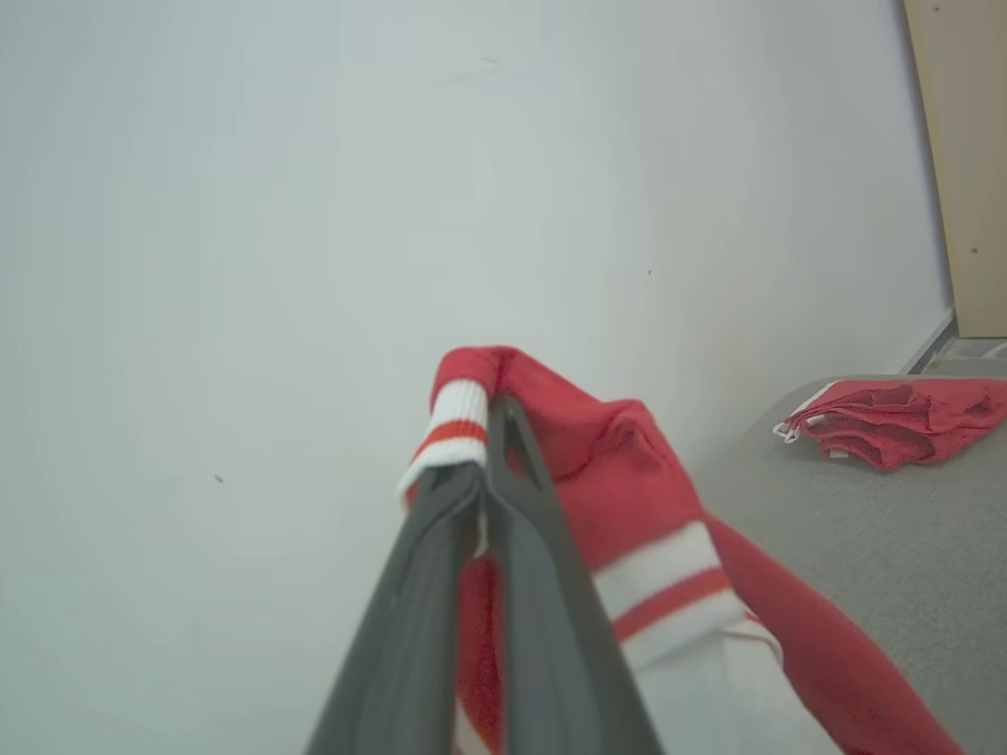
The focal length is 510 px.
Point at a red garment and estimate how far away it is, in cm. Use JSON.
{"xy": [896, 423], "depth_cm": 44.2}
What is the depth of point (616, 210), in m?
0.679
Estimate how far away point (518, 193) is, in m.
0.608
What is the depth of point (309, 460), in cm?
50.5
